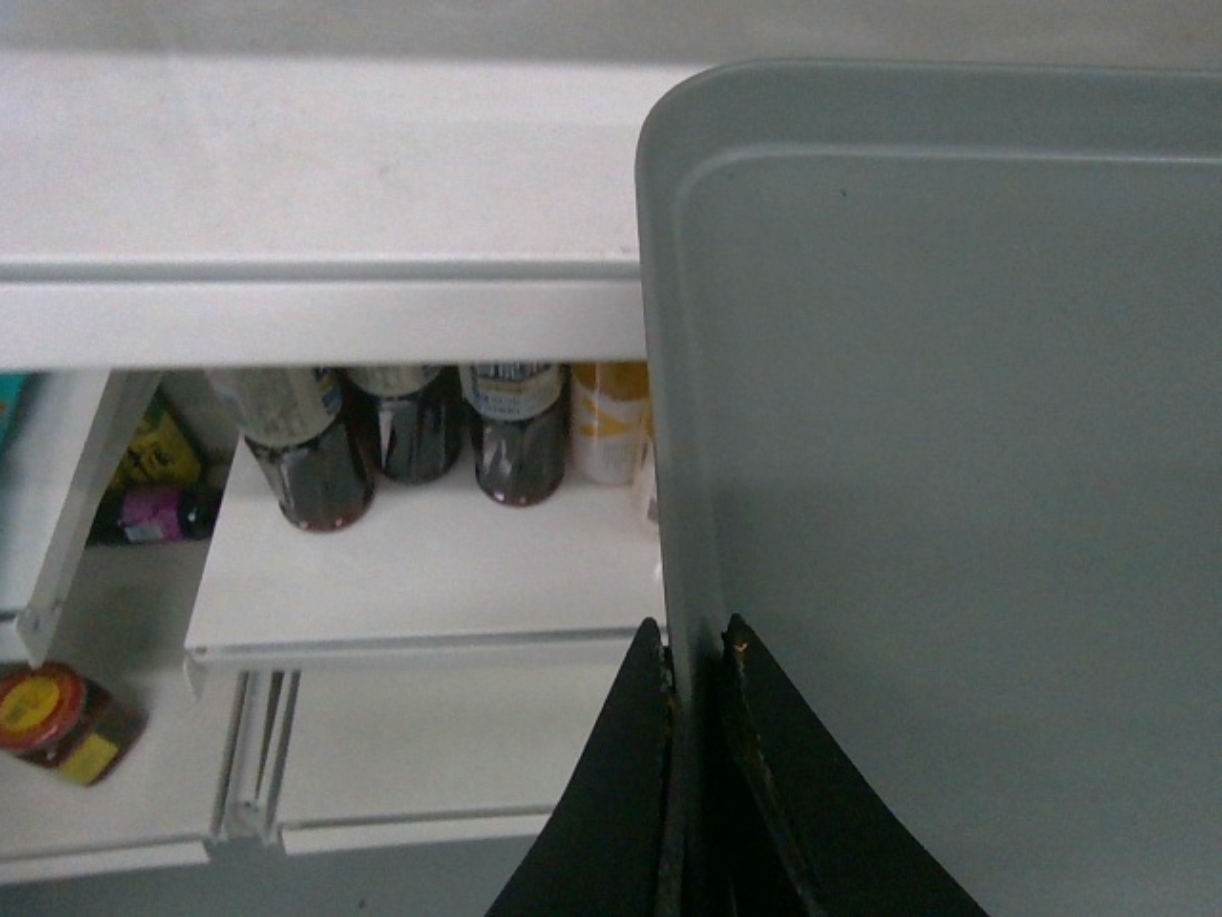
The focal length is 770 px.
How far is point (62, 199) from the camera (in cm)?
24.3
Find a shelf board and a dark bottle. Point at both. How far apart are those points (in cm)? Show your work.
Shelf board: pixel (451, 574), depth ~ 51.0 cm
Dark bottle: pixel (520, 430), depth ~ 47.5 cm
Offset across the image ~ 10.6 cm
Depth offset = 51.0 - 47.5 = 3.5 cm
Total distance = sqrt(offset across the image**2 + depth offset**2) = sqrt(10.6**2 + 3.5**2) = 11.2 cm
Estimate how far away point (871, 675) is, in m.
0.104
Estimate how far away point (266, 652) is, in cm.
47.9
